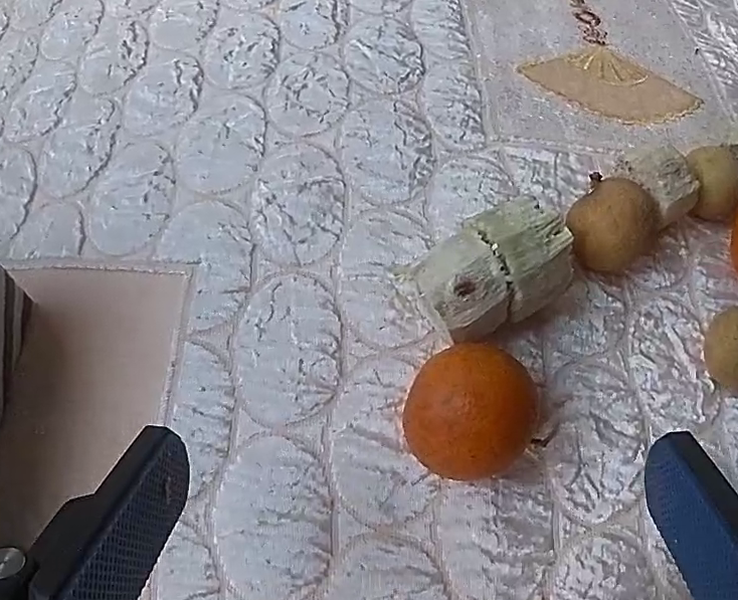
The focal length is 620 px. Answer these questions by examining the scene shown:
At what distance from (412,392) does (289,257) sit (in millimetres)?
62

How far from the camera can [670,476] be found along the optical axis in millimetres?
100

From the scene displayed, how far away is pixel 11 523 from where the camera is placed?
142mm

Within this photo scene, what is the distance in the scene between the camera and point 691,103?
21.4 centimetres

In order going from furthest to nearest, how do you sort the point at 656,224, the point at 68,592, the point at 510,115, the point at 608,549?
1. the point at 510,115
2. the point at 656,224
3. the point at 608,549
4. the point at 68,592

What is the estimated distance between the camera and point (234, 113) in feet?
0.674

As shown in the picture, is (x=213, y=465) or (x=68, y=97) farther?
(x=68, y=97)

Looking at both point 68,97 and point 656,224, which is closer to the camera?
point 656,224

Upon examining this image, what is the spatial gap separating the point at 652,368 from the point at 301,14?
18.5cm

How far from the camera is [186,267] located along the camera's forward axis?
177 millimetres

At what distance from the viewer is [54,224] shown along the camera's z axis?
18.5cm

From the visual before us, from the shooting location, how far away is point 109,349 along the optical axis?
16.6 centimetres

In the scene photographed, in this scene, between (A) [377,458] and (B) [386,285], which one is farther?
(B) [386,285]

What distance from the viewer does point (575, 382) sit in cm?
16.4

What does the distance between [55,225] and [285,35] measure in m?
0.112

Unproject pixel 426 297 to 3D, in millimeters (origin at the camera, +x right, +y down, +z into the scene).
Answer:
(14, 0, 149)

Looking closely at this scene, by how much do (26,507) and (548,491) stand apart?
141mm

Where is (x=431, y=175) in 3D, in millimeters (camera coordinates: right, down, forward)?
(20, -40, 195)

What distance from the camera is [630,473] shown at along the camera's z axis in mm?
151

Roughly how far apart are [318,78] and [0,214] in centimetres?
12.4

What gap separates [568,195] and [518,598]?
12.4cm

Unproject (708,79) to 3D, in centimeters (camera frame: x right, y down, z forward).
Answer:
(14.2, -9.3, 22.1)

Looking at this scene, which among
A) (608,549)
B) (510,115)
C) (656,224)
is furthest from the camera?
(510,115)
